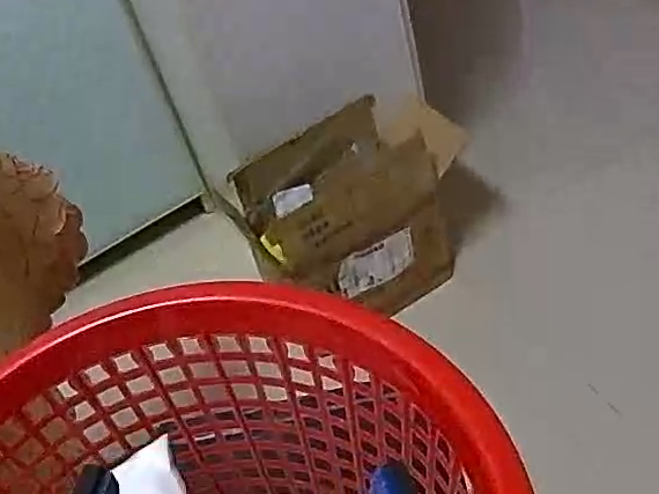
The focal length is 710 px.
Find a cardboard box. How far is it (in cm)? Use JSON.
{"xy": [343, 212], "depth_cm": 93.5}
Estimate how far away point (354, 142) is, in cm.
101.8
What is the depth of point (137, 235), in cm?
138.5
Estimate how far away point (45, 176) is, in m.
0.626
